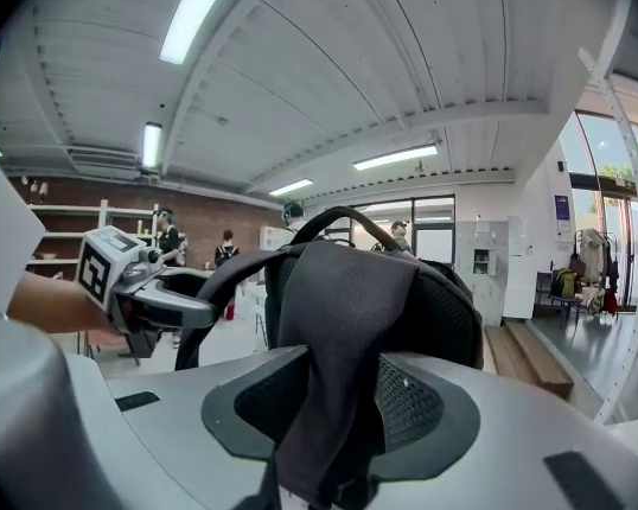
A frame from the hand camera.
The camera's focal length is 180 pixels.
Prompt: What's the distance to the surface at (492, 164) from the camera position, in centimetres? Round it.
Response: 219cm

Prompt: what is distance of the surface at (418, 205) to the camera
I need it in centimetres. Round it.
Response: 376cm

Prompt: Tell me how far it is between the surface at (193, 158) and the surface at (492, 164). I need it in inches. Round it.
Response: 218in

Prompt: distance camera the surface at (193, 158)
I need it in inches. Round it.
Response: 112in

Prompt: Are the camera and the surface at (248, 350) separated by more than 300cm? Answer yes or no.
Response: no

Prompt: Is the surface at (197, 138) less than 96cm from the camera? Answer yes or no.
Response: no

